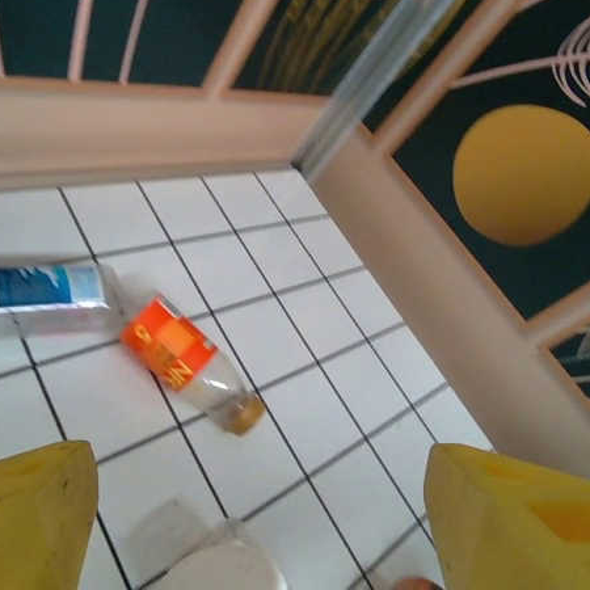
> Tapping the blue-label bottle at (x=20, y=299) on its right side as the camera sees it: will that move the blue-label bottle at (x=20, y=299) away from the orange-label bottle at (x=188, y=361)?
yes
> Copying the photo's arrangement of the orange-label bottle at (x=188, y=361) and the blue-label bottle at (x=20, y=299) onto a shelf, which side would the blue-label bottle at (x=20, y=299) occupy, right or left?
left
